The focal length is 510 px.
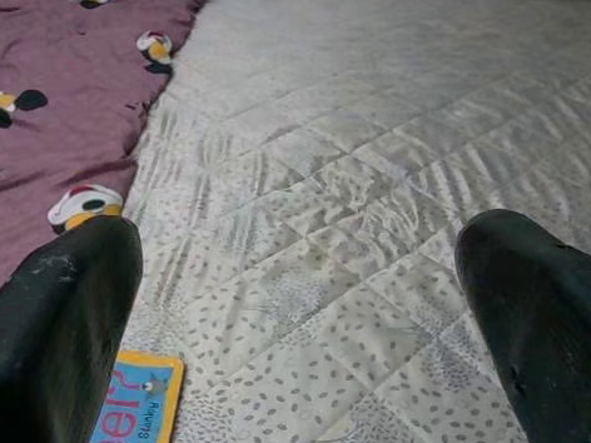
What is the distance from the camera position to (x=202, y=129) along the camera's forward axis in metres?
0.79

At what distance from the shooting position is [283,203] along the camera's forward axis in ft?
2.21

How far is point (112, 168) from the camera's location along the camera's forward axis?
675mm

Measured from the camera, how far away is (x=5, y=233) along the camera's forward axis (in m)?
0.57

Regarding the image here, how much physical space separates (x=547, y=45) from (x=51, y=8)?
1.07 m

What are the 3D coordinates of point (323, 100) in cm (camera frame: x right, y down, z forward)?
(4.8, -21.0, 88.2)

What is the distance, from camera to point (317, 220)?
0.65 metres

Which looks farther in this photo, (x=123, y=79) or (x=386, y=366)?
(x=123, y=79)

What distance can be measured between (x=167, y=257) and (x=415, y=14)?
945 millimetres

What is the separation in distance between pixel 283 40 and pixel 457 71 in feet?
1.18

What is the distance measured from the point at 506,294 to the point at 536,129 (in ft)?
2.85

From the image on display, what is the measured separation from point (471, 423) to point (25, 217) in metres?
0.53

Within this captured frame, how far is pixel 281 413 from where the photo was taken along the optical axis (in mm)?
460

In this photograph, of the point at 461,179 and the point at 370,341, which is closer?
the point at 370,341

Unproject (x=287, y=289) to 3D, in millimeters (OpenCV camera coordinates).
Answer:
(-10, 76, 566)

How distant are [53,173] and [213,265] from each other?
0.26 meters

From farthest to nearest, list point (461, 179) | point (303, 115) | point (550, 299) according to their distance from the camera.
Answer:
1. point (303, 115)
2. point (461, 179)
3. point (550, 299)

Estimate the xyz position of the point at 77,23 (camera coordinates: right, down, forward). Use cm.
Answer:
(-44.4, -40.3, 99.4)

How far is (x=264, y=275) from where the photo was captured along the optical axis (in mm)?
578

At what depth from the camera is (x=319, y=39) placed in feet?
3.53

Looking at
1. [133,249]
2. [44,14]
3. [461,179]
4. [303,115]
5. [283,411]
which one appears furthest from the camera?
[44,14]

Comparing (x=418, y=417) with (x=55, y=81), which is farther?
(x=55, y=81)

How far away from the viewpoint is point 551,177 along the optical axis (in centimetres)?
75.7
